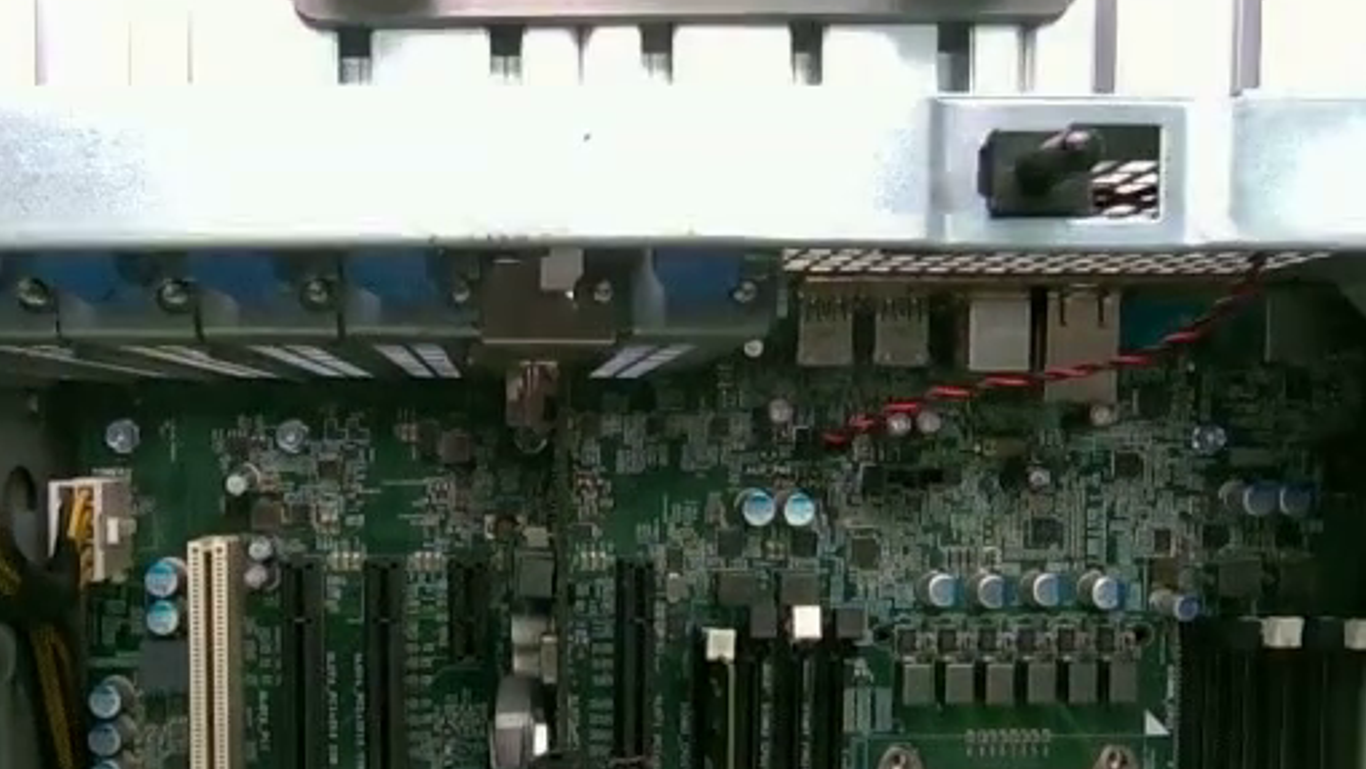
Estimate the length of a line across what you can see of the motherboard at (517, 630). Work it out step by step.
Actual span ≈ 27.5 cm
Endpoints: (87, 621), (1183, 645)
Span in pixels = √((1183 - 87)² + (645 - 621)²) = 1096 px
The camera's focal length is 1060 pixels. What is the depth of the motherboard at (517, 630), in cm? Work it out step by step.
Depth = focal length × actual span / span in pixels = 1060 × 27.5 / 1096 = 26.6 cm
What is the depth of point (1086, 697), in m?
0.26
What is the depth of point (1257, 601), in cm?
26.4
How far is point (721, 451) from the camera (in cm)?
26.1
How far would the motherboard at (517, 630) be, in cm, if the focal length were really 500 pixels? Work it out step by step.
Depth = focal length × actual span / span in pixels = 500 × 27.5 / 1096 = 12.5 cm
